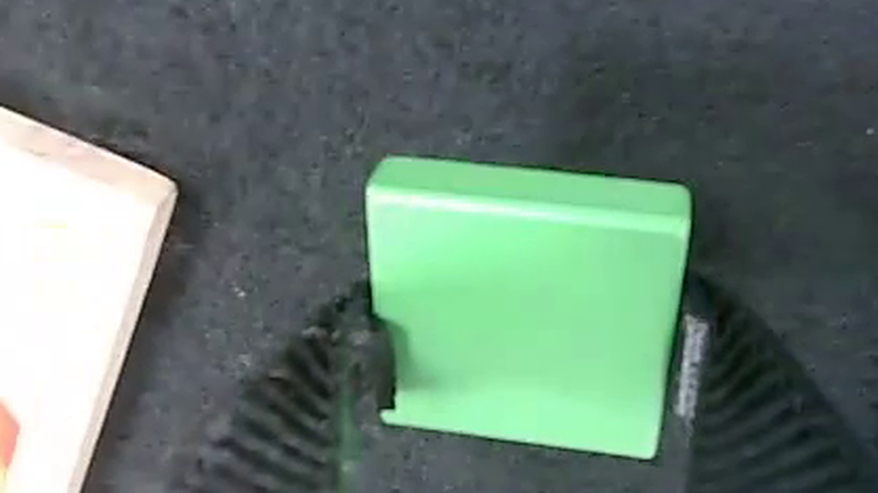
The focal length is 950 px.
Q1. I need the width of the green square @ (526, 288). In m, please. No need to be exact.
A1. approximately 0.04 m

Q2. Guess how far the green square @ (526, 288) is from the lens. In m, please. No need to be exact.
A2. approximately 0.12 m

